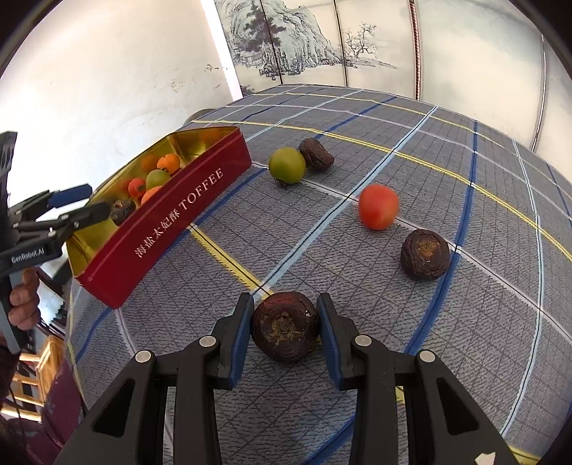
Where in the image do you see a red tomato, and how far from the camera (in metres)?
(377,206), 0.143 metres

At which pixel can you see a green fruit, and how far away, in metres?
(286, 165), 0.193 metres

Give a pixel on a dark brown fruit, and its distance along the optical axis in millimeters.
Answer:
[285,326], 98 millimeters

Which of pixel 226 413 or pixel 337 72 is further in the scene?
pixel 337 72

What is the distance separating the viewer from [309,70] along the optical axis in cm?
99.2

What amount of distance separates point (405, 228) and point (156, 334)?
0.206 m

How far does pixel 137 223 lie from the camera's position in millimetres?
154

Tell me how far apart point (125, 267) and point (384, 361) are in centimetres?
19.5

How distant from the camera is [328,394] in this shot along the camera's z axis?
95 millimetres

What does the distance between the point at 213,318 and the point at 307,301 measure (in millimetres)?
71

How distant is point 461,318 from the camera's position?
0.101 meters

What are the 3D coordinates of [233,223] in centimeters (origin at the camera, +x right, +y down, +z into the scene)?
(-4.5, -1.8, 19.1)

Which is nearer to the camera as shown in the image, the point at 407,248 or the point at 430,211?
the point at 407,248

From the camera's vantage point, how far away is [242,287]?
14.9 centimetres

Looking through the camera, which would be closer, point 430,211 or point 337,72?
point 430,211

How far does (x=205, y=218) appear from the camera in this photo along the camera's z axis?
0.207 metres

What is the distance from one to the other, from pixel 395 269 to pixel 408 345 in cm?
5.2

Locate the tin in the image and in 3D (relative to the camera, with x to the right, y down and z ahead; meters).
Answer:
[172,222], at (-0.104, -0.020, 0.186)

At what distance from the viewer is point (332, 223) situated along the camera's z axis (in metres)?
0.171

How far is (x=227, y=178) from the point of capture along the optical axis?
230 mm

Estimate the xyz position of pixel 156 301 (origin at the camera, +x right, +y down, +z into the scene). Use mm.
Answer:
(-104, 47, 153)
